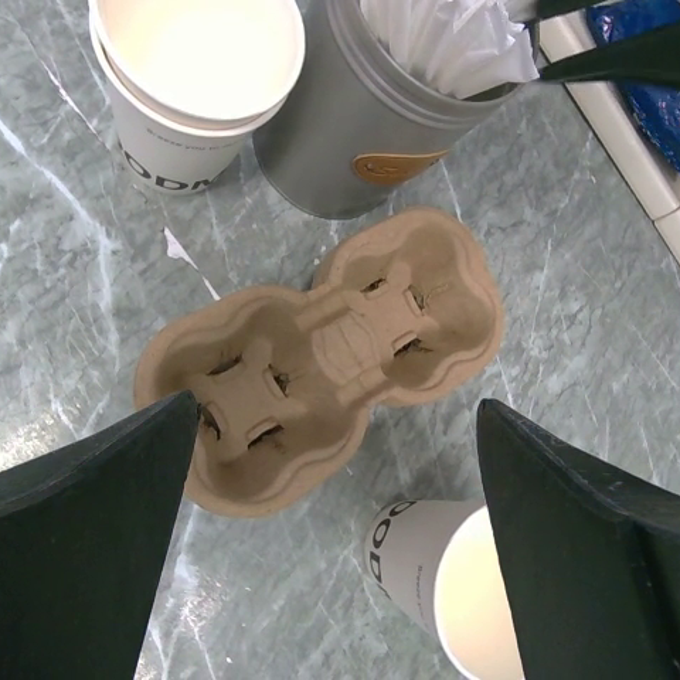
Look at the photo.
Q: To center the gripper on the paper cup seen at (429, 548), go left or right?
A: Right.
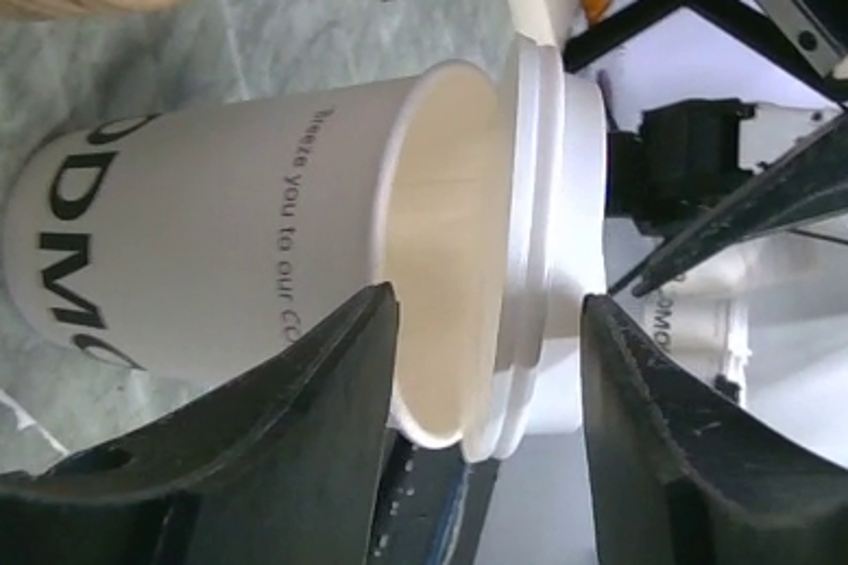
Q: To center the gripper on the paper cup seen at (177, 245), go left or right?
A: Left.
